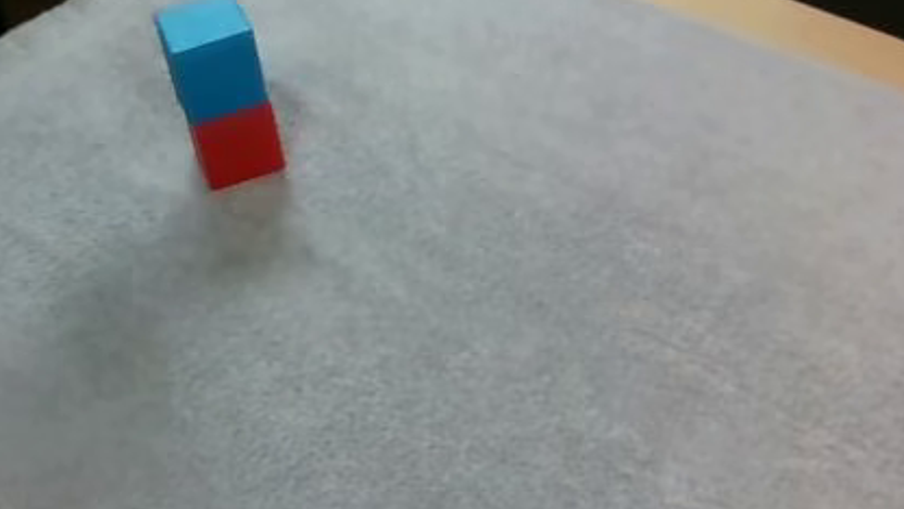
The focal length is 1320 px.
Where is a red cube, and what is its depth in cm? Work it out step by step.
Location: (235, 144)
Endpoints: (201, 159), (277, 135)
Span in the image = √((277 - 201)² + (159 - 135)²) = 80 px
Actual span ≈ 3.8 cm
Distance from the camera = focal length · actual span / span in the image = 1320 · 3.8 / 80 = 62.7 cm
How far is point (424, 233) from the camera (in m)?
0.60
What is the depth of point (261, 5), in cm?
75.6
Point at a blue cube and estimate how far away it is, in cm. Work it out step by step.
Location: (207, 33)
Endpoints: (196, 2), (229, 112)
Span in the image = √((229 - 196)² + (112 - 2)²) = 115 px
Actual span ≈ 5.3 cm
Distance from the camera = focal length · actual span / span in the image = 1320 · 5.3 / 115 = 60.8 cm
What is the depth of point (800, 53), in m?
0.66
